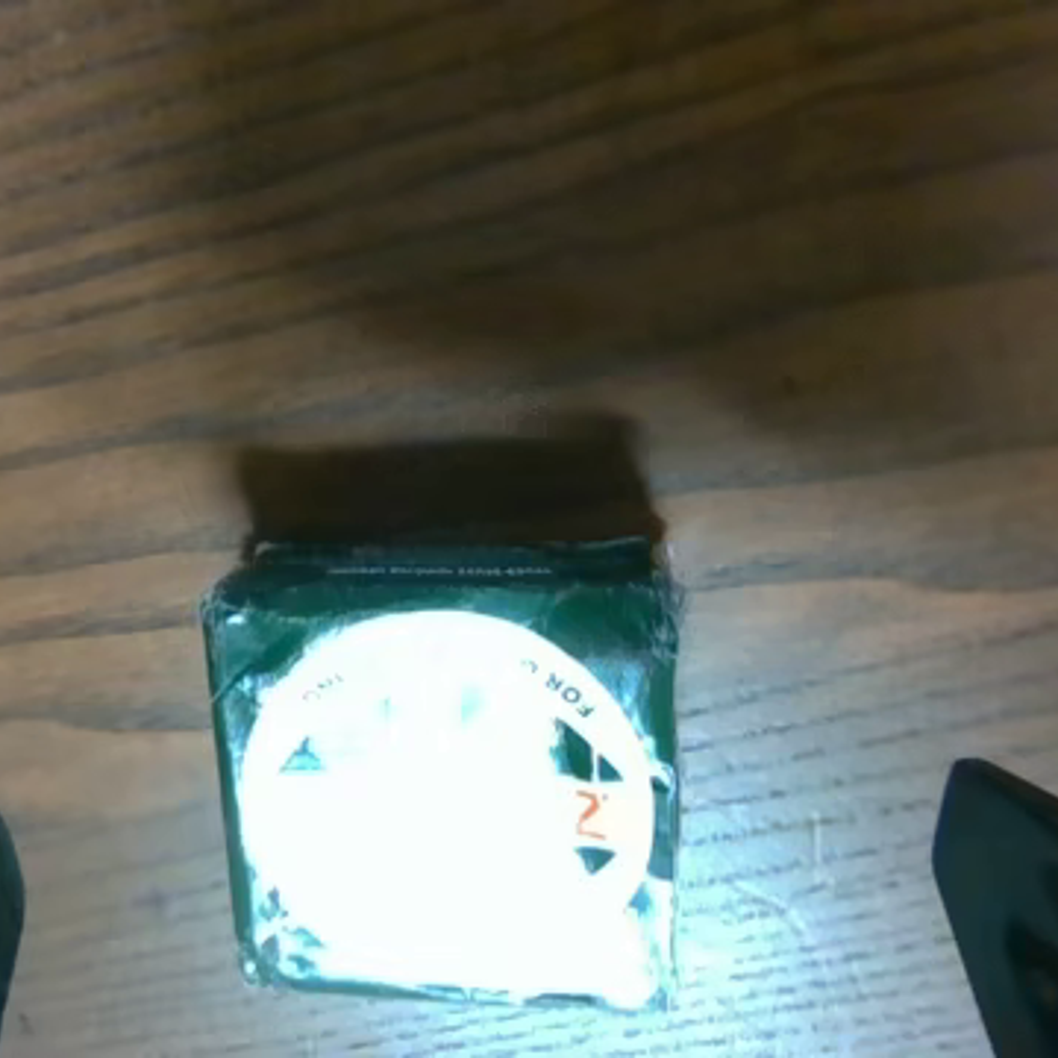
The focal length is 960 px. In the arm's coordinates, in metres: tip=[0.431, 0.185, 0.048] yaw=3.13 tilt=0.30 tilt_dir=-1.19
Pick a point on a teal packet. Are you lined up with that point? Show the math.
Teal packet: pixel (445, 724)
Spot straight below the gripper: (478, 759)
Gap right in the picture ≈ -0.005 m
Gap up in the picture ≈ 0.005 m
Picture right, in the arm's axes = (cos(yaw), sin(yaw)) = (cos(3.13), sin(3.13)) = (-1.000, 0.012)
Picture up, in the arm's axes = (-sin(yaw), cos(yaw)) = (-0.012, -1.000)
Move = gap right × picture right + gap up × picture up = -0.005 × (-1.000, 0.012) + 0.005 × (-0.012, -1.000) = (0.005, -0.005) m
Goal = tip + move = (0.431, 0.185) + (0.005, -0.005) = (0.436, 0.180) m
Length of the move = √(0.005² + (-0.005)²) = 0.007 m
Lined up (within 0.02 m)? 0.007 < 0.02, so yes
